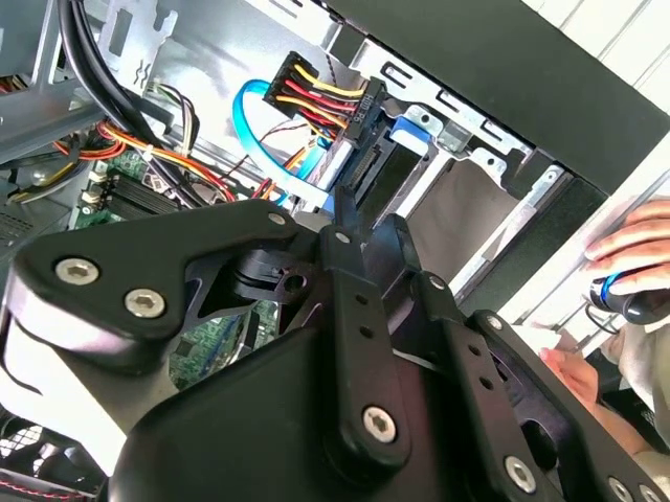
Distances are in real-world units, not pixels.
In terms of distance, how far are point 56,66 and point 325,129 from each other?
14.7 cm

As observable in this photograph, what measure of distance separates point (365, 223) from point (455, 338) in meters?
0.114

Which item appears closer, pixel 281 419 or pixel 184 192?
pixel 281 419

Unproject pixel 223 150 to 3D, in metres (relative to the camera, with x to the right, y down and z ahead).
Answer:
(-0.092, -0.082, 0.344)

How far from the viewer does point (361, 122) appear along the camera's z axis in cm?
15.1

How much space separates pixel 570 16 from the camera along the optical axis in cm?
29.7

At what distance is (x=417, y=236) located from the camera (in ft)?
1.082

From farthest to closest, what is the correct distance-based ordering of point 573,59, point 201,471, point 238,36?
point 238,36 → point 573,59 → point 201,471

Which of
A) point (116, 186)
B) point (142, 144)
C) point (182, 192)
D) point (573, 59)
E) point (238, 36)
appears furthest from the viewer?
point (116, 186)

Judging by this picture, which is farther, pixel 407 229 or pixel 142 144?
pixel 142 144

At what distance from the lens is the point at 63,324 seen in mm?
63

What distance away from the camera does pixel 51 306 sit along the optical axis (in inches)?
2.45

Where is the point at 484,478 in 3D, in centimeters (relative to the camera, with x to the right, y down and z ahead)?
(2.4, 3.6, 6.5)

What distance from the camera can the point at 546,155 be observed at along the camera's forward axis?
169 mm

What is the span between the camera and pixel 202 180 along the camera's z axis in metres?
0.321

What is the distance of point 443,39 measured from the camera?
5.73 inches

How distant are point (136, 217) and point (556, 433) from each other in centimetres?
34.4

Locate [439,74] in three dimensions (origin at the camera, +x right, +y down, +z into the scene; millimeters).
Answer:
(39, -64, 151)

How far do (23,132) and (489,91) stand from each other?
0.775 ft

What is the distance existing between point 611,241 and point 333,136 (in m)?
0.286

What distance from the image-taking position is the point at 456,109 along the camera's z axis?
0.161m

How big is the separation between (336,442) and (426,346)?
48mm

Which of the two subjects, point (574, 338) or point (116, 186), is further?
point (574, 338)
